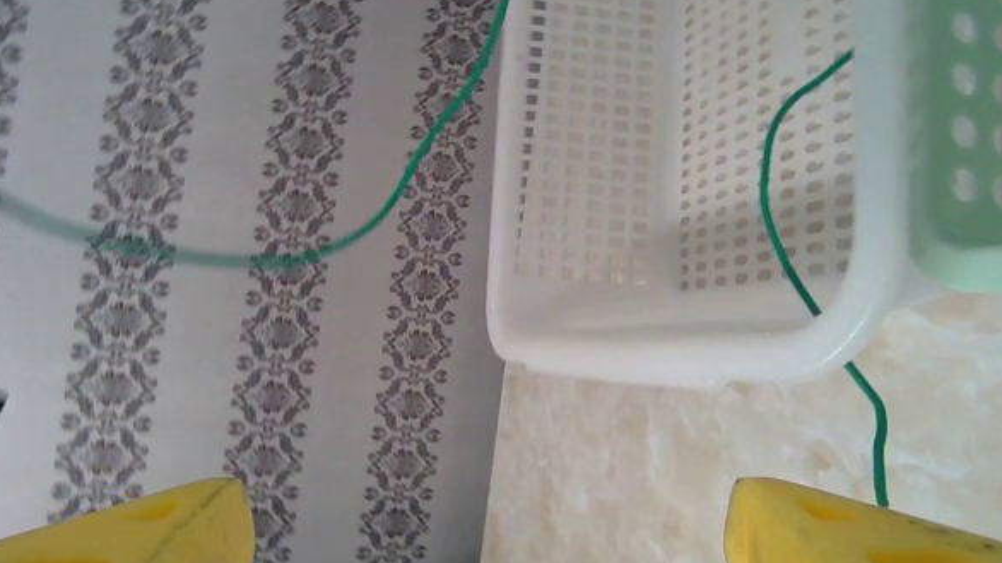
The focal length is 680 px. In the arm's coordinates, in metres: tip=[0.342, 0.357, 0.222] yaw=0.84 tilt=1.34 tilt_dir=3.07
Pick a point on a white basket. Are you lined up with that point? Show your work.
White basket: pixel (666, 28)
Spot straight below the gripper: right of the image
Offset right in the image ~ -0.173 m
Offset up in the image ~ 0.304 m
Image right, in the arm's axes = (cos(yaw), sin(yaw)) = (cos(0.84), sin(0.84)) = (0.667, 0.745)
Image up, in the arm's axes = (-sin(yaw), cos(yaw)) = (-0.745, 0.667)
Move = offset right * image right + offset up * image up = -0.173 * (0.667, 0.745) + 0.304 * (-0.745, 0.667) = (-0.342, 0.074) m
Target = tip + move = (0.342, 0.357) + (-0.342, 0.074) = (0.000, 0.431) m
Length of the move = sqrt((-0.342)**2 + 0.074**2) = 0.350 m
Lined up (within 0.02 m)? 0.350 >= 0.02, so no
